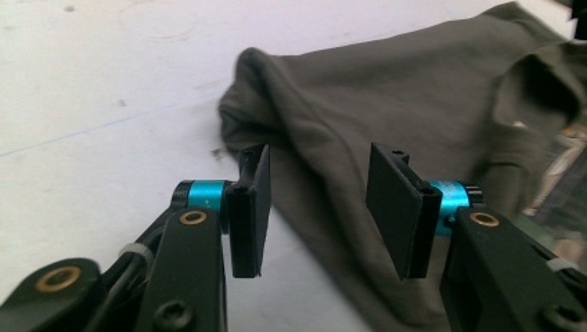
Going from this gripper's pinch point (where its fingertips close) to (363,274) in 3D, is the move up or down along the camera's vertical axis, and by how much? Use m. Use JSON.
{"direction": "down", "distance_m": 0.031}

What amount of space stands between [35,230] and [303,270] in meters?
0.098

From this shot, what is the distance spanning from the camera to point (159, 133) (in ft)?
0.474

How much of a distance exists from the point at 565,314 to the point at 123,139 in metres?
0.156

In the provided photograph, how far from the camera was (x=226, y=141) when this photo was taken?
145 mm

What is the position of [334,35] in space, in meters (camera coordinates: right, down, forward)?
(0.032, -0.103, 0.235)

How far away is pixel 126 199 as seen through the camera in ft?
0.395

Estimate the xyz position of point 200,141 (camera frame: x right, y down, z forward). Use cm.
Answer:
(-4.5, -1.2, 14.6)

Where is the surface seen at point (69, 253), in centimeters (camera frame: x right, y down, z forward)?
(-7.8, 3.1, 10.4)

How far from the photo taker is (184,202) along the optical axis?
7.8 centimetres

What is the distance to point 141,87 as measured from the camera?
0.529 feet

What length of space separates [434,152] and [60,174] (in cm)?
17.6

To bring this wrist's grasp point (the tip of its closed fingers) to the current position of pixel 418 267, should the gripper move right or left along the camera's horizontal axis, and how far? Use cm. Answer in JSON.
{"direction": "right", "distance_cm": 2.2}

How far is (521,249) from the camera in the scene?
60 millimetres

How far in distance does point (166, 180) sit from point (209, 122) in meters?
0.040

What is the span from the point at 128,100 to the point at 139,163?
0.143 feet

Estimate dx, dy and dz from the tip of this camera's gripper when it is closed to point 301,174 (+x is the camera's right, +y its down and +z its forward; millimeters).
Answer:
(-6, -4, 16)

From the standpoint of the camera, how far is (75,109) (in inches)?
5.66

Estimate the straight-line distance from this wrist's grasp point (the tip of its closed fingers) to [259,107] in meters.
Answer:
0.053

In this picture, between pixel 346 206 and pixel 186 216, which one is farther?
pixel 346 206

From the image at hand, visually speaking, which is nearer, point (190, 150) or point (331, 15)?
point (190, 150)

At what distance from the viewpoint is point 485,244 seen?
2.43 inches

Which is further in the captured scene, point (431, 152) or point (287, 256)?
point (431, 152)

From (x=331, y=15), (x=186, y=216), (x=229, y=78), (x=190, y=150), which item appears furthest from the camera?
(x=331, y=15)

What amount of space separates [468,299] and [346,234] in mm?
46

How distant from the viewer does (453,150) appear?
16.5cm

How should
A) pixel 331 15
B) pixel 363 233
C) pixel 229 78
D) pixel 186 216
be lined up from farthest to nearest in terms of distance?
1. pixel 331 15
2. pixel 229 78
3. pixel 363 233
4. pixel 186 216
